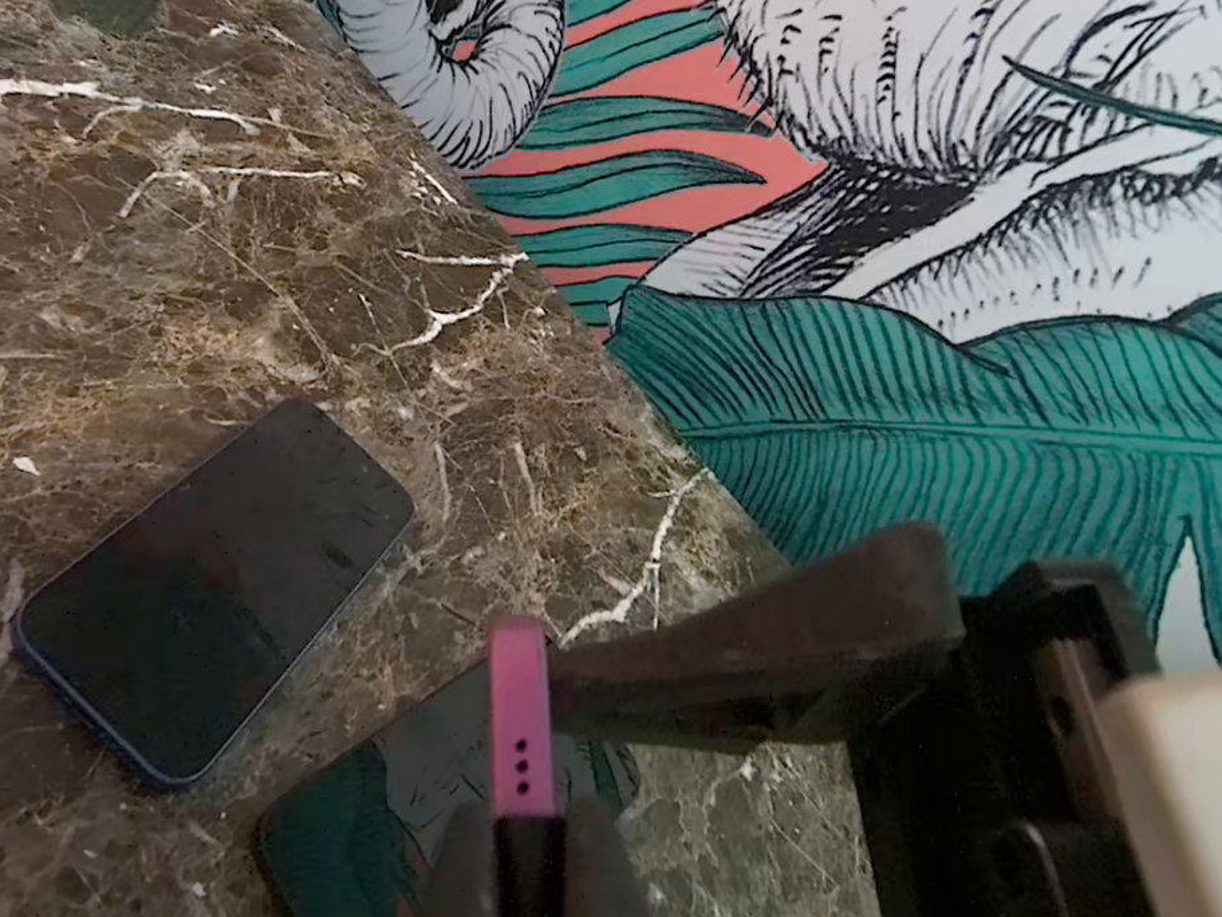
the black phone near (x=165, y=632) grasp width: 7.1 centimetres.
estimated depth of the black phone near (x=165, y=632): 28.1 centimetres.
